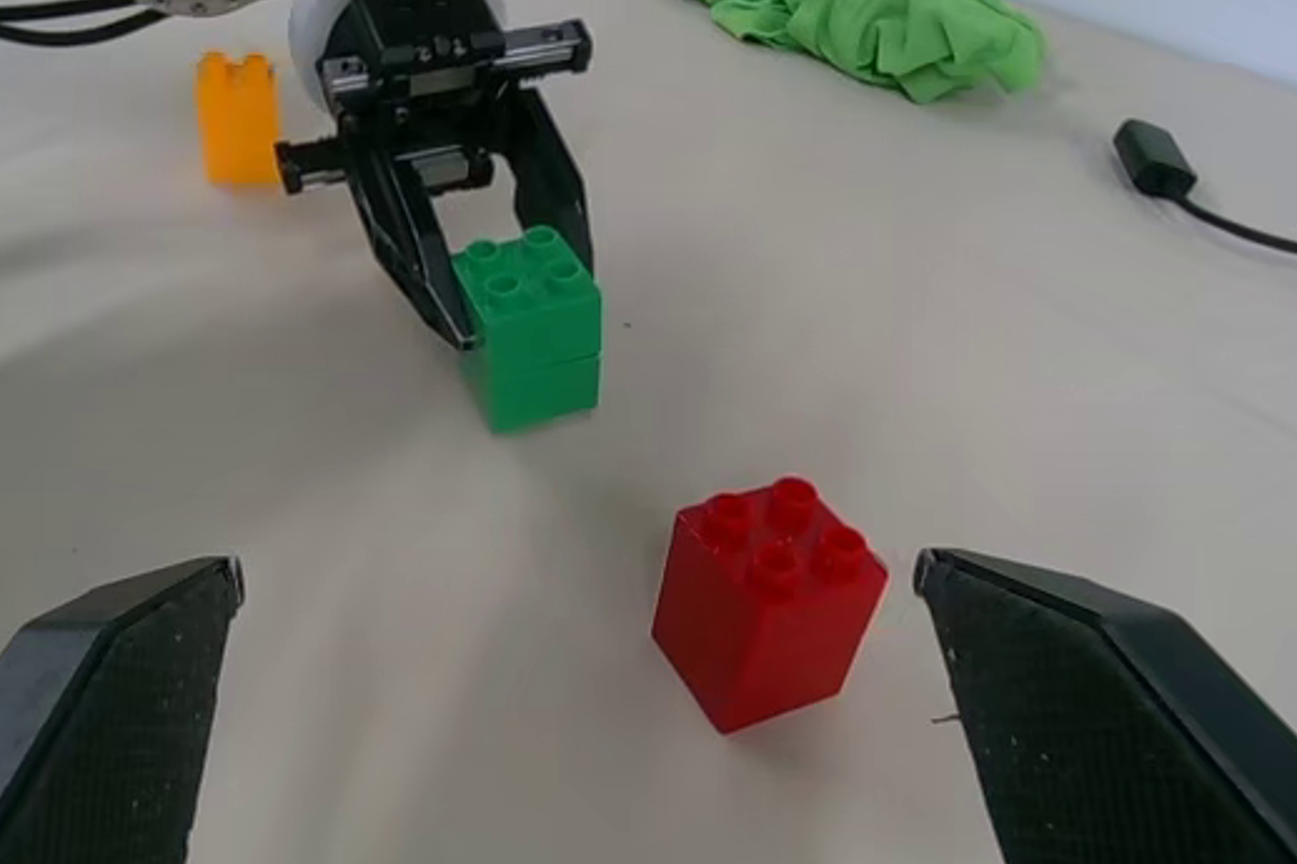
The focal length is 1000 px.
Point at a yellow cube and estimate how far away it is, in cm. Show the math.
Position in the image: (236, 116)
Edges: (236, 58), (236, 186)
Apparent span = 186 - 58 = 128 px
True span ≈ 4.6 cm
Depth = focal length * true span / apparent span = 1000 * 4.6 / 128 = 35.9 cm
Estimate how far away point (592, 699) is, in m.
0.210
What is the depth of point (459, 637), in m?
0.221
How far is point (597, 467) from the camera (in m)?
0.271
